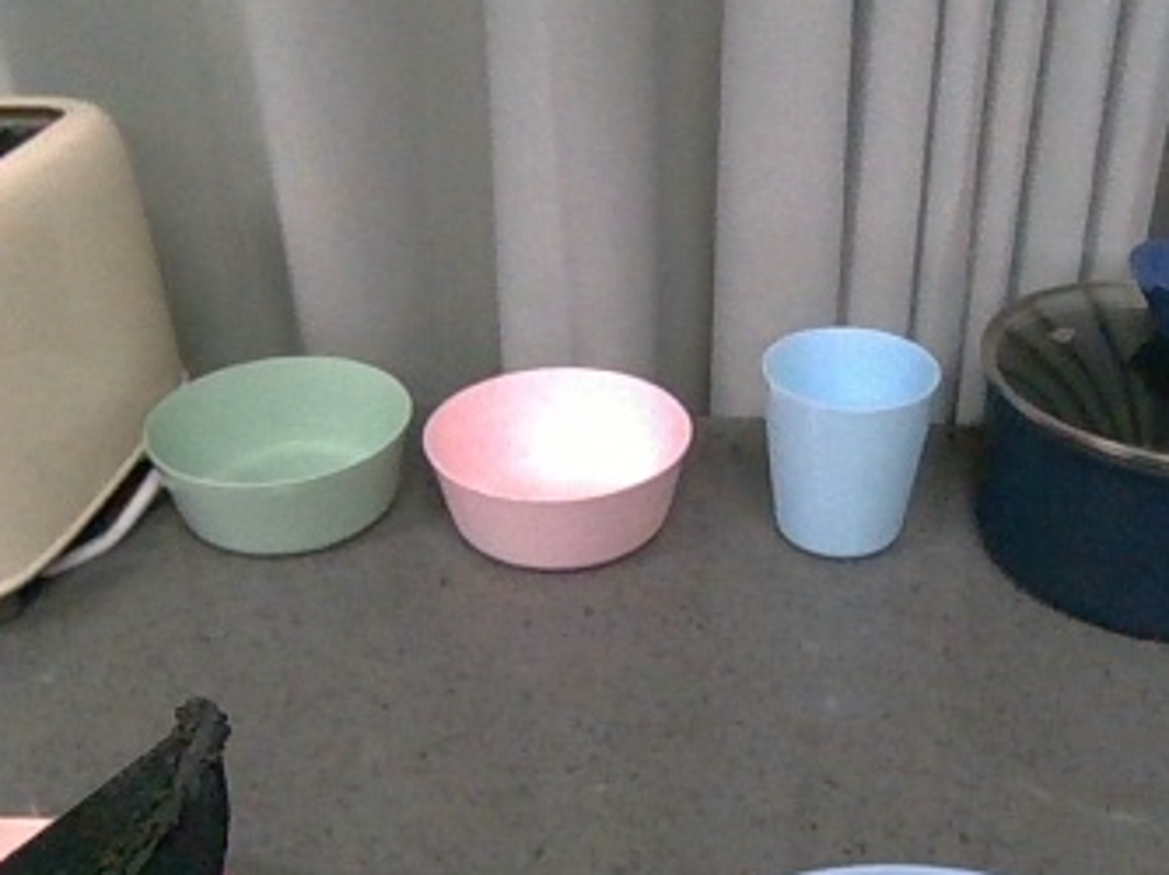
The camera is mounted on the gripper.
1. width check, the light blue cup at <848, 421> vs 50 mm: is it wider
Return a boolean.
true
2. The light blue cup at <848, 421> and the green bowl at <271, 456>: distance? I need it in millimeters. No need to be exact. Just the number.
278
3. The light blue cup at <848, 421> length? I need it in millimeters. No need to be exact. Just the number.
104
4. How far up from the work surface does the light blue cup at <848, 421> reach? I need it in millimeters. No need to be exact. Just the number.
76
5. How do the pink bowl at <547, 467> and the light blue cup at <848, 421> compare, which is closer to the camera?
light blue cup
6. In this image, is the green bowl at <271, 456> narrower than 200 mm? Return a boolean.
true
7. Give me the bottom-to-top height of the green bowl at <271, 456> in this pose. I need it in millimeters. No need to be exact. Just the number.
42
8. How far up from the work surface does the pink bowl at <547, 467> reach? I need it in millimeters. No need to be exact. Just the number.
42
